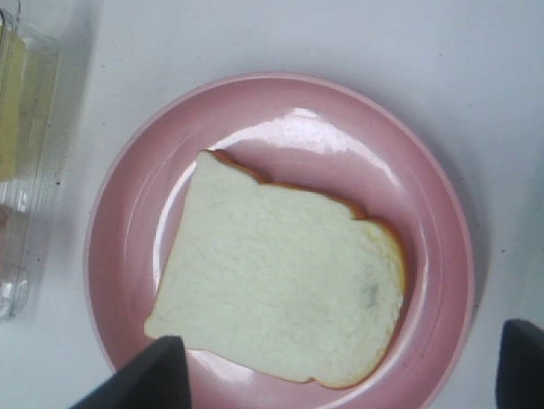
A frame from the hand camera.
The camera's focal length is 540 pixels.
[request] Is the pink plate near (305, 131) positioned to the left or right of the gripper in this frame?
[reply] left
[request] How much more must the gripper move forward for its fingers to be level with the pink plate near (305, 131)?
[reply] about 0.198 m
